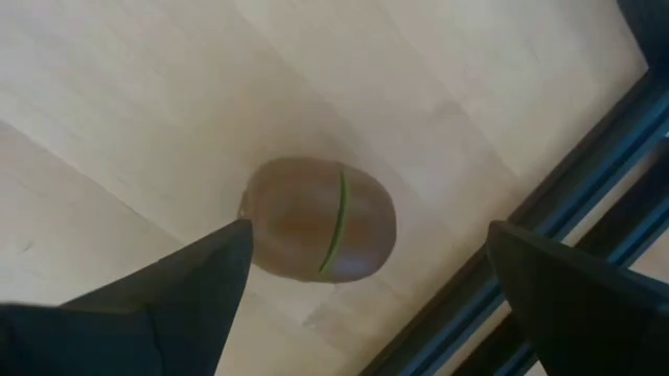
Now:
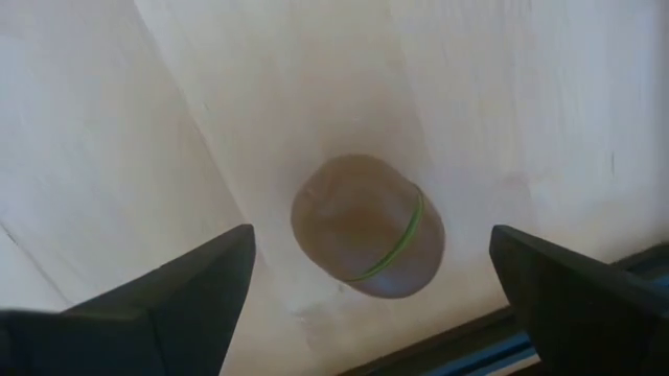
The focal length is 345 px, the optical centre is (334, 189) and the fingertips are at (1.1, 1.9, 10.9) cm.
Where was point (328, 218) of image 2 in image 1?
[268, 232]
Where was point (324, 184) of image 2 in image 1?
[250, 202]
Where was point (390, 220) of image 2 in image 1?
[324, 208]
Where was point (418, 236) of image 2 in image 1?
[354, 209]
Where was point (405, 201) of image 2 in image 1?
[329, 182]
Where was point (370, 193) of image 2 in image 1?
[294, 191]
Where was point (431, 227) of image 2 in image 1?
[367, 193]
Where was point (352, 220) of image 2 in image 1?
[289, 223]
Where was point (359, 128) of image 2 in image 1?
[266, 131]
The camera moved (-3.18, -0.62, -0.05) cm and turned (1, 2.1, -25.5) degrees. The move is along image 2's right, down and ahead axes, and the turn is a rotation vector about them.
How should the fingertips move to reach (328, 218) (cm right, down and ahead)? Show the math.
Same point in image 1: (268, 232)
Lens distortion: small
Corrected for the turn = (268, 232) rotated by (-1, -2.1, 25.5) degrees = (242, 203)
Shift in x = 242 - 328 = -86 px
Pixels from centre = 242 - 334 = -92 px
Depth = (focal length * move right - pixels from centre * move ahead) / shift = (345 * (-3.18) - (-92) * (-0.05)) / (-86) = (-1097.1 - 4.6) / (-86) = -1101.7 / (-86) = 12.8 cm
Right of the camera = (x - centre x) * depth / focal length = (328 - 334) * 12.8 / 345 = -0.2 cm
Down from the camera = (y - centre y) * depth / focal length = (218 - 189) * 12.8 / 345 = 1.1 cm
From the fingertips = (right, down, depth) - fingertips = (-0.2, 1.1, 12.8) - (1.1, 1.9, 10.9) = (-1.3, -0.8, 1.9) cm
Would closing now pinch that exact spot? no
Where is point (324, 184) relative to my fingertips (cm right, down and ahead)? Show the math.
Same point in image 1: (250, 202)
Lens distortion: small
Corrected for the turn = (250, 202) rotated by (-1, -2.1, 25.5) degrees = (238, 167)
Shift in x = 238 - 324 = -86 px
Pixels from centre = 238 - 334 = -96 px
Depth = (focal length * move right - pixels from centre * move ahead) / shift = (345 * (-3.18) - (-96) * (-0.05)) / (-86) = (-1097.1 - 4.8) / (-86) = -1101.9 / (-86) = 12.8 cm
Right of the camera = (x - centre x) * depth / focal length = (324 - 334) * 12.8 / 345 = -0.4 cm
Down from the camera = (y - centre y) * depth / focal length = (184 - 189) * 12.8 / 345 = -0.2 cm
From the fingertips = (right, down, depth) - fingertips = (-0.4, -0.2, 12.8) - (1.1, 1.9, 10.9) = (-1.5, -2.1, 1.9) cm
Would closing now pinch that exact spot? no
